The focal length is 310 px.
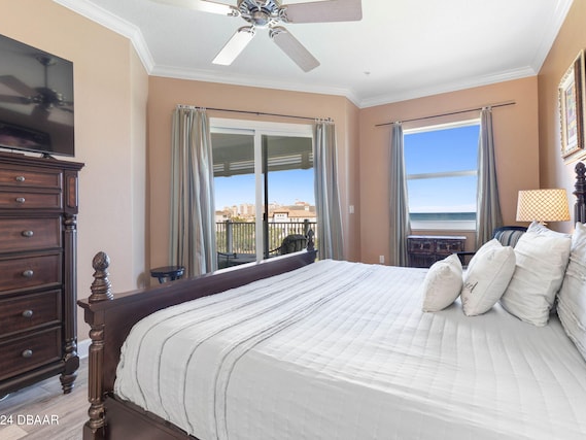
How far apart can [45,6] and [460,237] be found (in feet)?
15.4

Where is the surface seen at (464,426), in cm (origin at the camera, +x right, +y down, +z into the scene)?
(37, 44, 64)

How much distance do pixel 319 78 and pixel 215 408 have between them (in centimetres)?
387

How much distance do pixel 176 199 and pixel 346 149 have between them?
2.35 metres

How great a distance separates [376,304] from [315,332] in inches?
18.6

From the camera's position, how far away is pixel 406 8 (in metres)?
2.58

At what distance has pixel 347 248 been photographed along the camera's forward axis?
4363mm

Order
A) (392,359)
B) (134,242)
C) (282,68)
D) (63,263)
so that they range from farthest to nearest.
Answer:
(282,68) → (134,242) → (63,263) → (392,359)

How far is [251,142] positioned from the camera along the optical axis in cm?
410

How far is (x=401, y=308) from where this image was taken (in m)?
1.41

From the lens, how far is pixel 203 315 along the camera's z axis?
1.26m

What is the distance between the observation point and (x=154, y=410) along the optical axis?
3.66 feet

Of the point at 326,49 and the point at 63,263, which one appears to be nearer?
the point at 63,263

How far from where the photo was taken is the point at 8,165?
5.98 ft

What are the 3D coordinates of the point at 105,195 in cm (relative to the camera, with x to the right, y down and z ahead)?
(-163, -22, 274)

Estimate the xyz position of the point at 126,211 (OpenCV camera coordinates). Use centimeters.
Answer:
(-156, -8, 294)

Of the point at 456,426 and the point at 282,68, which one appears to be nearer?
the point at 456,426

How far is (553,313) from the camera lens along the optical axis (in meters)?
1.25

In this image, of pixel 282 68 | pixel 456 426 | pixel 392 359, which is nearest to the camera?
pixel 456 426

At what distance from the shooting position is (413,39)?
304 cm

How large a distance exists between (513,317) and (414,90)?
151 inches

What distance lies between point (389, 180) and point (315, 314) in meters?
3.49

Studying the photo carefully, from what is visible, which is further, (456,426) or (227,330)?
(227,330)
